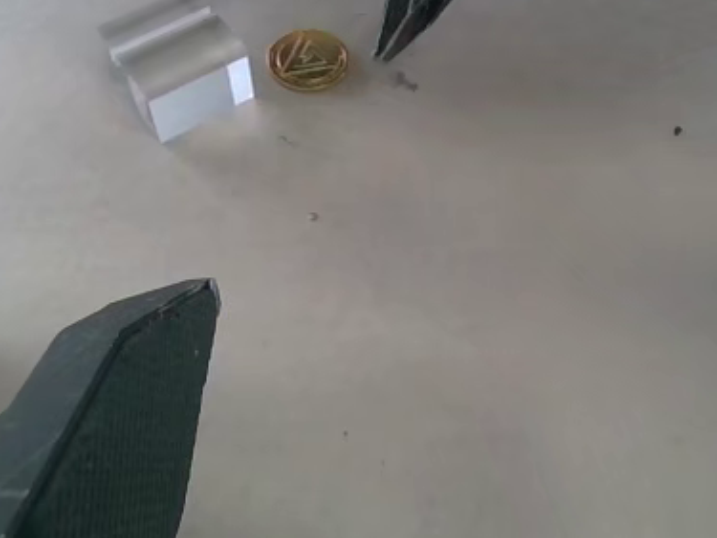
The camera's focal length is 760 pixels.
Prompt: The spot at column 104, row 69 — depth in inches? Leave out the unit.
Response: 8.3

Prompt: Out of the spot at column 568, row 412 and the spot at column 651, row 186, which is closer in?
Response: spot at column 568, row 412

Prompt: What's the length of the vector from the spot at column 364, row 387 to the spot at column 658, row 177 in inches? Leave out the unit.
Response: 3.9

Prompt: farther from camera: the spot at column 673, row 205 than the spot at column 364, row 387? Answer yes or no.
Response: yes

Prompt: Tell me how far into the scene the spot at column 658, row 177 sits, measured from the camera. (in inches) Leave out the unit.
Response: 7.7

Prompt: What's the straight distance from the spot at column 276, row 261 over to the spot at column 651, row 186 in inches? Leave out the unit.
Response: 3.9

